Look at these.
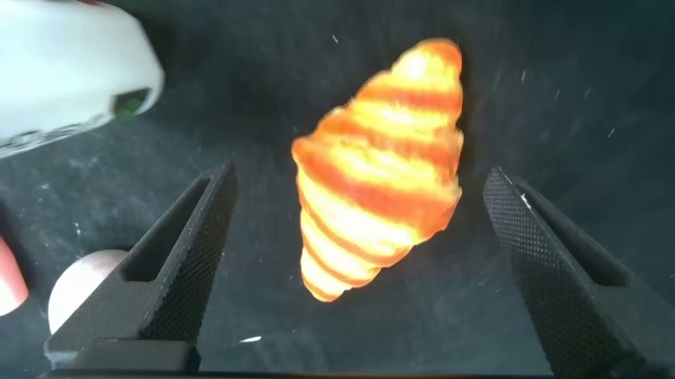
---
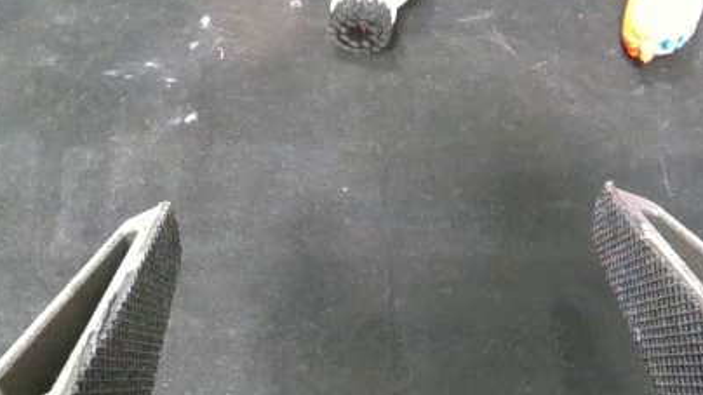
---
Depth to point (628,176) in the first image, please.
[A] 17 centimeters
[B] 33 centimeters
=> A
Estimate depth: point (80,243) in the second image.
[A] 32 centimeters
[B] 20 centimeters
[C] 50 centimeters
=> B
